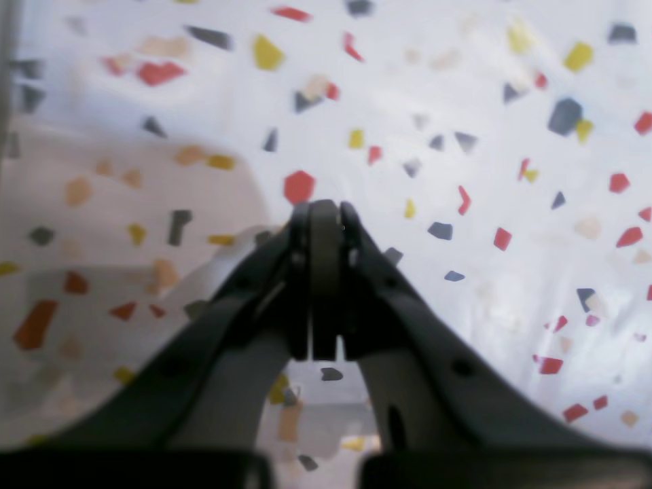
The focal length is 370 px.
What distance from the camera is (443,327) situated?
0.245 feet

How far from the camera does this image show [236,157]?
0.471 ft

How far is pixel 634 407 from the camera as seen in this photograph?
0.548ft

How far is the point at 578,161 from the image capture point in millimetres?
154

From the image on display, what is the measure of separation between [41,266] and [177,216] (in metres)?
0.052

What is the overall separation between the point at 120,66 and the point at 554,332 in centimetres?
20.5

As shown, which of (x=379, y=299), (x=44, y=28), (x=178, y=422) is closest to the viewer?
(x=178, y=422)

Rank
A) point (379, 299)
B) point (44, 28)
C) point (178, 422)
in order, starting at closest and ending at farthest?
1. point (178, 422)
2. point (379, 299)
3. point (44, 28)

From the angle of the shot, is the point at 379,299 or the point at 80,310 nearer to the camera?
the point at 379,299

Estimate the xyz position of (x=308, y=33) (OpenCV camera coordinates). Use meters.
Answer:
(-0.007, -0.080, 0.141)

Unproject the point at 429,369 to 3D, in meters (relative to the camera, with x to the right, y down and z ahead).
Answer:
(0.018, 0.022, 0.064)

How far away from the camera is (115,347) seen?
143 millimetres

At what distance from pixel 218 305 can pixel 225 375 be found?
0.017 metres

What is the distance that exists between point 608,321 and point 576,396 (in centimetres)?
3.6

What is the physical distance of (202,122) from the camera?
141 millimetres

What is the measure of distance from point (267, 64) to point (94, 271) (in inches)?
4.07

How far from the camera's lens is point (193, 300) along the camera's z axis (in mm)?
147

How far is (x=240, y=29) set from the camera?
13.8 cm

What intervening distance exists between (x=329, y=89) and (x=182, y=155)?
0.205ft

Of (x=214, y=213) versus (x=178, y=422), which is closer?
(x=178, y=422)

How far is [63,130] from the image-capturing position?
0.437 feet

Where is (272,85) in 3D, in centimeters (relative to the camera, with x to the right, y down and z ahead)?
(-2.1, -6.1, 14.2)
